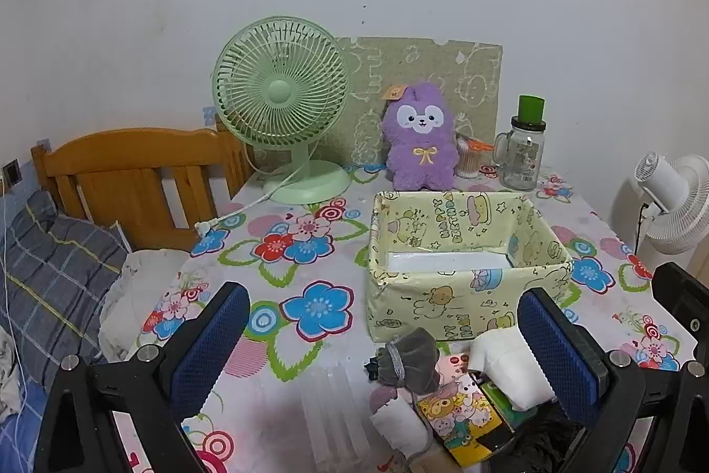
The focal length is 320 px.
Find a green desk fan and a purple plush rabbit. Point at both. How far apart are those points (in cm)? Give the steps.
Green desk fan: pixel (280, 77), depth ≈ 43.2 cm
Purple plush rabbit: pixel (417, 125), depth ≈ 60.2 cm
Difference in the image plane ≈ 21.9 cm
Depth difference = 60.2 - 43.2 = 17.0 cm
Distance = √(difference in the image plane² + depth difference²) = √(21.9² + 17.0²) = 27.7 cm
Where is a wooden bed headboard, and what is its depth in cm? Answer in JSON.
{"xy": [114, 167], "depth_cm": 68.7}
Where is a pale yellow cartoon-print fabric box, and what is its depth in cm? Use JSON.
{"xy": [455, 305], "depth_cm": 27.4}
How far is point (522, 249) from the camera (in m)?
0.372
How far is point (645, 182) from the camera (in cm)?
61.2
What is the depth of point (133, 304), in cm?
41.2
